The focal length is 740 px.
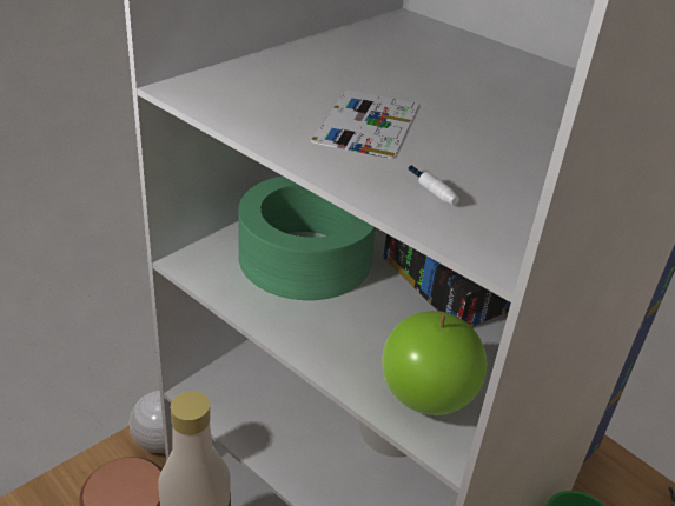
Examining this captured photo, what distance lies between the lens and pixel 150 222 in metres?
0.57

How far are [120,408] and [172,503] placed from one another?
1.12 m

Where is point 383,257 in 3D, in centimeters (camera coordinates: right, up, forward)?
(3.9, -0.3, 62.0)

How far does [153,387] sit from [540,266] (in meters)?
1.50

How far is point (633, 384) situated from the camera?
6.062 feet

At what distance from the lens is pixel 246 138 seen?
18.04 inches

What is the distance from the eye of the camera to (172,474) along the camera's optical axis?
1.983 feet

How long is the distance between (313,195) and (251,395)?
202 millimetres

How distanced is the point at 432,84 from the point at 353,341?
20.2cm

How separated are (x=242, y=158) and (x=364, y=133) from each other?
173mm

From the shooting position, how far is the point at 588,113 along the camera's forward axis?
0.30 metres

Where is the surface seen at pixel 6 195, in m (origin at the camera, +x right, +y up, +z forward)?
(-1.031, 0.179, 2.311)

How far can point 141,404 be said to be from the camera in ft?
2.60

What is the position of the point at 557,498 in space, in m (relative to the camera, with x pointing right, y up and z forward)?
(0.204, -0.228, 0.683)

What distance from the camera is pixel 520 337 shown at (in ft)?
1.23

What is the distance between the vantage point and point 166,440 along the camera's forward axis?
0.72 m

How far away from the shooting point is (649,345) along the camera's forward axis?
1.97 meters
